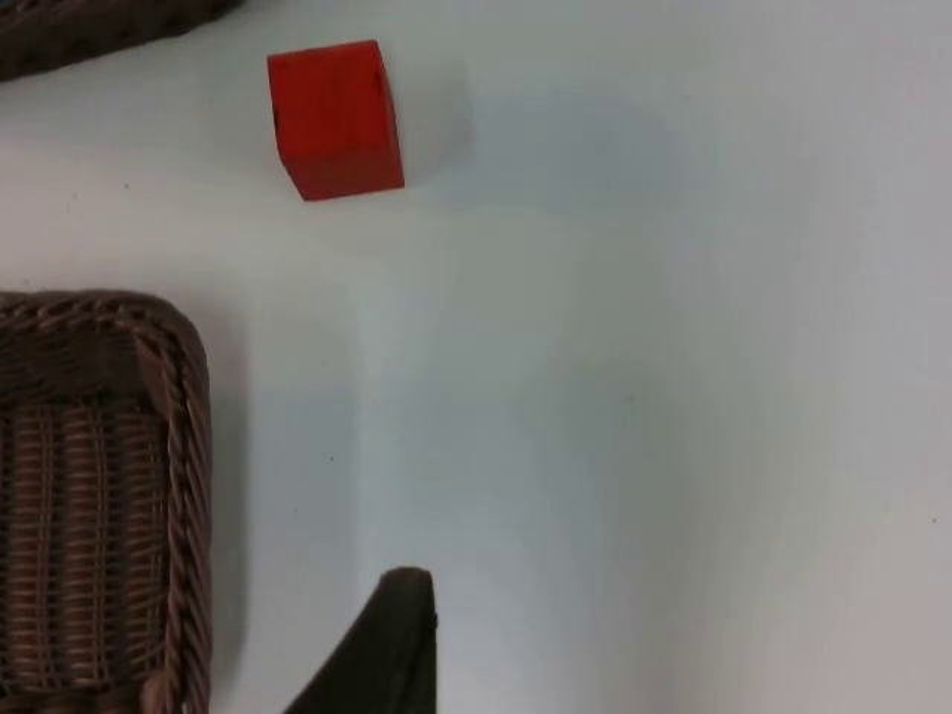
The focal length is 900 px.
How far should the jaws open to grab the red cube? around 5.2 cm
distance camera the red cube around 39.8 cm
